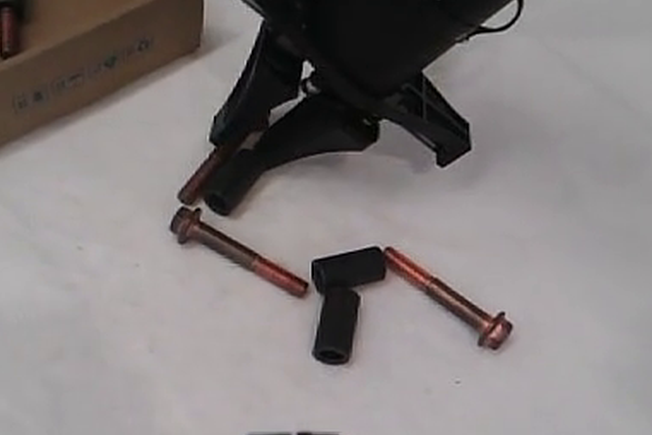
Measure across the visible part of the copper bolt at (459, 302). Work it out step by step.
Physical span ≈ 6.6 cm
Edge pixels: (405, 255), (505, 341)
Apparent span = √((505 - 405)² + (341 - 255)²) = 132 px
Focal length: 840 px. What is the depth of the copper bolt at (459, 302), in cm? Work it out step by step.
Distance = focal length × physical span / apparent span = 840 × 6.6 / 132 = 42.0 cm
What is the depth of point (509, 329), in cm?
40.2
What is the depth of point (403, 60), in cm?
36.5
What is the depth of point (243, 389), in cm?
38.2
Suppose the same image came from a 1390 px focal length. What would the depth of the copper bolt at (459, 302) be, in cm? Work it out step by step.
Distance = focal length × physical span / apparent span = 1390 × 6.6 / 132 = 69.5 cm
